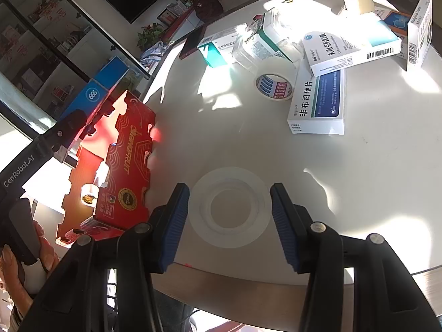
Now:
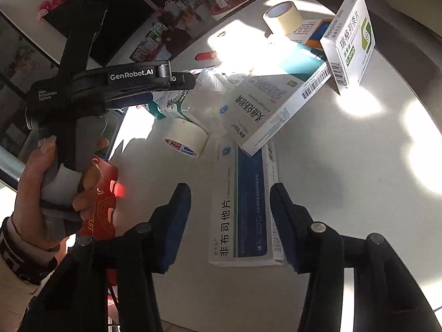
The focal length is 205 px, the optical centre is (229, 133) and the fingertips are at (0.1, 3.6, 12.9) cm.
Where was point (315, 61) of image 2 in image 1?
[392, 37]
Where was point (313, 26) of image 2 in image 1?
[384, 13]
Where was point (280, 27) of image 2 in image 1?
[357, 7]
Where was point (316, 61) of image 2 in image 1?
[393, 37]
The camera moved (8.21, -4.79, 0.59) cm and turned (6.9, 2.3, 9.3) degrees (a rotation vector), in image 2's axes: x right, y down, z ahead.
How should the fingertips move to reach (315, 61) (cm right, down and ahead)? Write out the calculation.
Same point in image 1: (392, 37)
Lens distortion: too large to triangulate
Depth by eye ≈ 16.6 cm
Right of the camera ≈ 7.7 cm
Down from the camera ≈ -6.5 cm
From the fingertips = (right, down, depth) − fingertips = (7.7, -6.5, 16.6) − (0.1, 3.6, 12.9) = (7.6, -10.1, 3.7) cm
Would closing now pinch that exact spot? no
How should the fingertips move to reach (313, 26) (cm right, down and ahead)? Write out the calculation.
Same point in image 1: (384, 13)
Lens distortion: too large to triangulate
Depth by eye ≈ 22.0 cm
Right of the camera ≈ 10.7 cm
Down from the camera ≈ -13.6 cm
From the fingertips = (right, down, depth) − fingertips = (10.7, -13.6, 22.0) − (0.1, 3.6, 12.9) = (10.6, -17.2, 9.1) cm
Would closing now pinch that exact spot? no
